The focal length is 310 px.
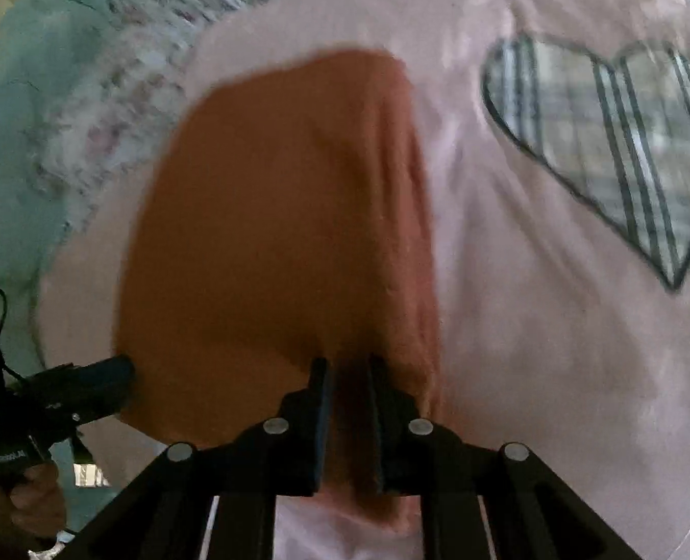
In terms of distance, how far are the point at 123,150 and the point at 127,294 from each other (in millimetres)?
446

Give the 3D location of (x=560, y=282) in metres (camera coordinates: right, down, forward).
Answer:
(0.102, 0.001, 0.124)

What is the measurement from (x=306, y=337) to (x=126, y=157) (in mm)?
544

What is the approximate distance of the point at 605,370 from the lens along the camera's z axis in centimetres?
9.6

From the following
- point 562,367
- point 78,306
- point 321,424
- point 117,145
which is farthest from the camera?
point 117,145

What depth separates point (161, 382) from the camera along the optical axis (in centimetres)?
14.9

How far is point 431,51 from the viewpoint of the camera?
0.197 m

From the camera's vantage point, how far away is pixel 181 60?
39.6cm

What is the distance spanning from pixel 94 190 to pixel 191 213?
469 millimetres

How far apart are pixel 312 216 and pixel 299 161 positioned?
0.112 ft

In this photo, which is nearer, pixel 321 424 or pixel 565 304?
pixel 321 424

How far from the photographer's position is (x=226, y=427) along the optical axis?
131 millimetres

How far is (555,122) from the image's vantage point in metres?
0.152

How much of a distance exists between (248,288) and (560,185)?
176 millimetres

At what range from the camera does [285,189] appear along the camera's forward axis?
0.493ft

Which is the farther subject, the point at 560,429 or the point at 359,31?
the point at 359,31

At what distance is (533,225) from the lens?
0.141 m

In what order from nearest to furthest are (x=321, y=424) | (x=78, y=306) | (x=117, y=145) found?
(x=321, y=424), (x=78, y=306), (x=117, y=145)

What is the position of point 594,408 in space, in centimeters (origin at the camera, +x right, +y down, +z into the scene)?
(10.6, 5.4, 9.3)

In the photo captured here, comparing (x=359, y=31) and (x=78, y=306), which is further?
(x=78, y=306)

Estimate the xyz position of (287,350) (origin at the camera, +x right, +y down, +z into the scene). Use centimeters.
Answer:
(-2.5, 3.0, 13.2)

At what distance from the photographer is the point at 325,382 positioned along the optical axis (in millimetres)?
102

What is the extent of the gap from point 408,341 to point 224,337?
8.8cm
